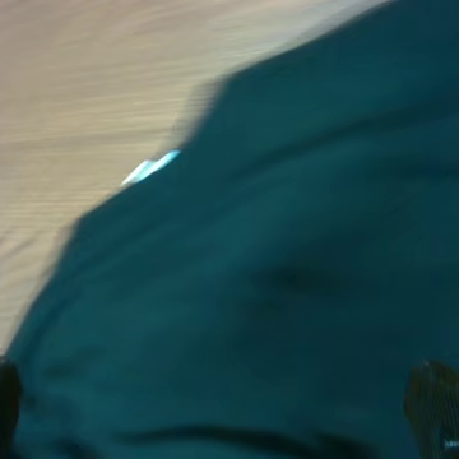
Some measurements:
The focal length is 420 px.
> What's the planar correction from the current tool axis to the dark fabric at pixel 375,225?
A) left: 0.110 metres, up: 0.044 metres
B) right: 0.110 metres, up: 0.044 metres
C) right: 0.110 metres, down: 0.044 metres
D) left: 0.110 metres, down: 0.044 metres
C) right: 0.110 metres, down: 0.044 metres
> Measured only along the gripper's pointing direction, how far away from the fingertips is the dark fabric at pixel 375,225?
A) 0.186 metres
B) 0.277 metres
A) 0.186 metres
